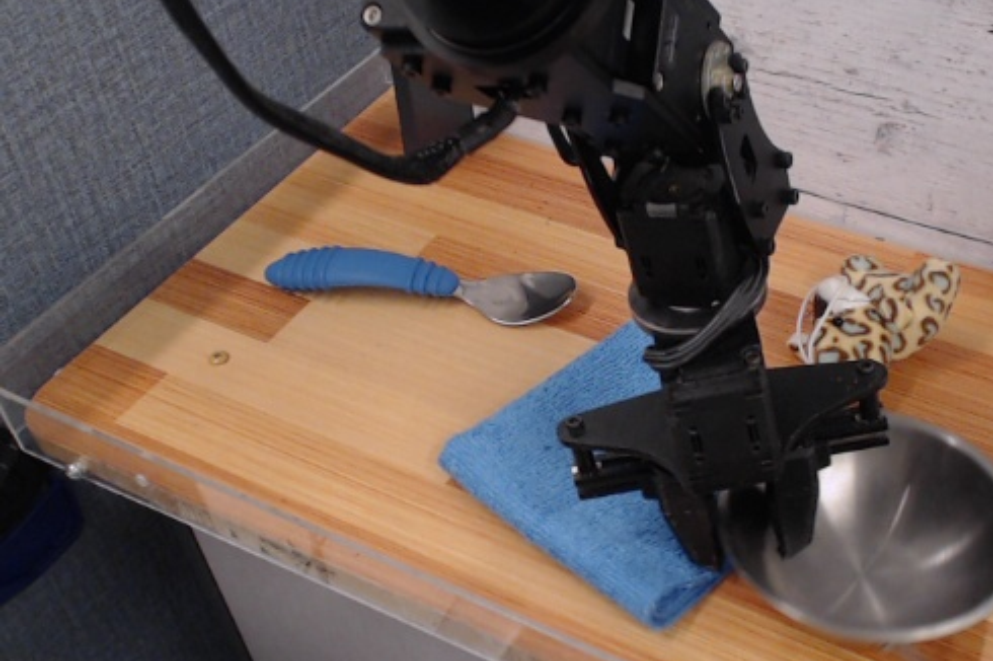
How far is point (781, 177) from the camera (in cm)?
34.7
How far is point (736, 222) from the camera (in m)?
0.34
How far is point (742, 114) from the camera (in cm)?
31.3
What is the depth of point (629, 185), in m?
0.34
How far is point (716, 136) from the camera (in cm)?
30.3
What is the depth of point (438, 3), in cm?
23.5
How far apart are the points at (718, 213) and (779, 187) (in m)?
0.03
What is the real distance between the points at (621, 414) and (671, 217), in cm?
8.2
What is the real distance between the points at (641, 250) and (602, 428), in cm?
6.9
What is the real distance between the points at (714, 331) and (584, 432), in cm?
6.5
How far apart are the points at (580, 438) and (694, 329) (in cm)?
6.3
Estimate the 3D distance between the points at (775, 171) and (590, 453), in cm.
10.9
